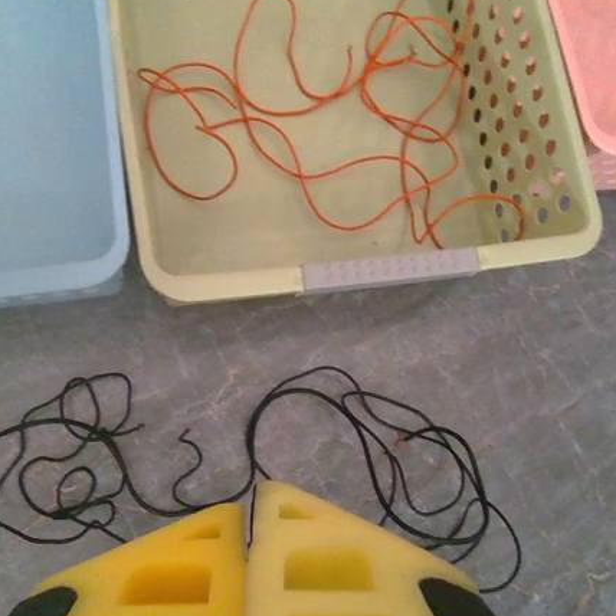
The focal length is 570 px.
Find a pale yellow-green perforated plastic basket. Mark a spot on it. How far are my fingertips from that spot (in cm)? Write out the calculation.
Where the fingertips would meet: pixel (249, 517), depth: about 9.4 cm
Pale yellow-green perforated plastic basket: pixel (254, 242), depth: about 31.7 cm
Ahead = object depth - fingertip depth = 31.7 - 9.4 = 22.3 cm
Right of the fingertips: about 0.5 cm
Down from the fingertips: about -7.1 cm
Total distance = sqrt(ahead^2 + right^2 + down^2) = sqrt(22.3^2 + 0.5^2 + (-7.1)^2) = 23.4 cm
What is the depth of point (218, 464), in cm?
29.4
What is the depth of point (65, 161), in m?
0.313
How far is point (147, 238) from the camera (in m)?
0.229
